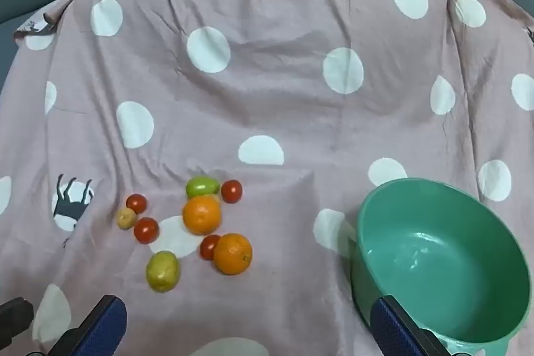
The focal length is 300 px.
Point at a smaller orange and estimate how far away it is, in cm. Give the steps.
Pixel: (232, 254)
Endpoints: (233, 233), (233, 274)
Apparent size = 274 − 233 = 41 px
Actual size ≈ 4.1 cm
Distance = focal length × actual size ÷ apparent size = 300 × 4.1 ÷ 41 = 30.0 cm
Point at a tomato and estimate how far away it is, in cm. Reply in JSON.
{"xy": [146, 230], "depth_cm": 33.4}
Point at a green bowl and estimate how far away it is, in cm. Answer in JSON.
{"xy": [431, 247], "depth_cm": 31.7}
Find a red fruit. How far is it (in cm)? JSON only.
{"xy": [232, 188], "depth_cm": 38.4}
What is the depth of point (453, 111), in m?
0.410
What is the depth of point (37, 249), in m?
0.321
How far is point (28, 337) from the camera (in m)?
0.230
